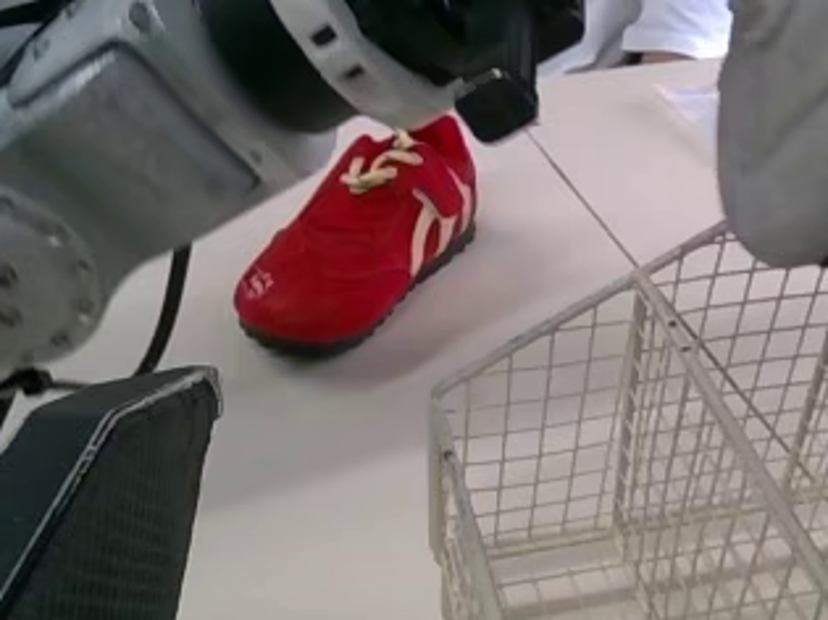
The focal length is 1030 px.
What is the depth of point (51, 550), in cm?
6.5
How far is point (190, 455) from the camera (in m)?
0.094
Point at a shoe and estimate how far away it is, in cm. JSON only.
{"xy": [387, 219], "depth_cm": 49.2}
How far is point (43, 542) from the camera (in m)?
0.064
